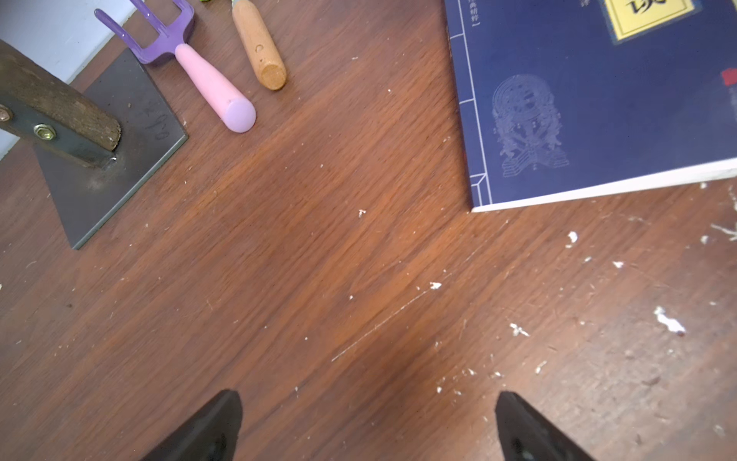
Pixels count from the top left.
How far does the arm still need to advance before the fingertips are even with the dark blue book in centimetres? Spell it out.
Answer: eleven centimetres
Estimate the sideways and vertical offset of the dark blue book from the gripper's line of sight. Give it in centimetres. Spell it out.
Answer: thirteen centimetres to the right, ten centimetres up
